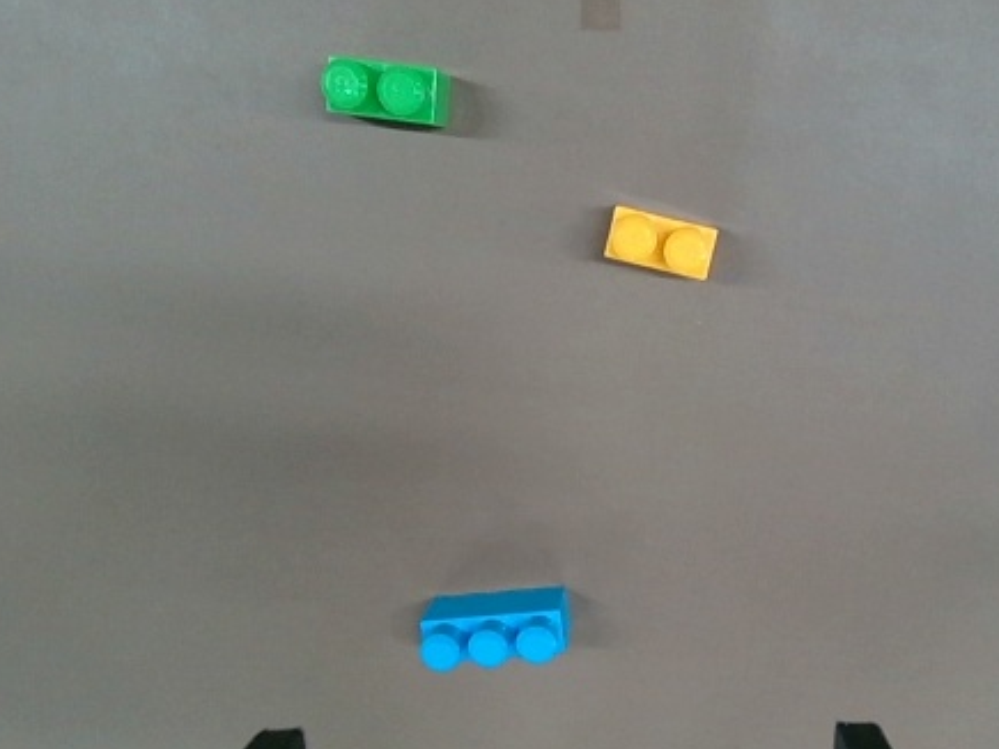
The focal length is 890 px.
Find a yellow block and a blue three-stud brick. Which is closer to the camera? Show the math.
Yellow block: at (662, 242), depth ≈ 52.9 cm
Blue three-stud brick: at (494, 630), depth ≈ 58.7 cm
Compare the depths: 52.9 < 58.7
Closer: yellow block
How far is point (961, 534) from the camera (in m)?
0.609
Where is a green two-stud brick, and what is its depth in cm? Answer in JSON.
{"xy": [386, 88], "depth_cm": 49.5}
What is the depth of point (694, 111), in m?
0.544
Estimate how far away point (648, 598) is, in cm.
62.5
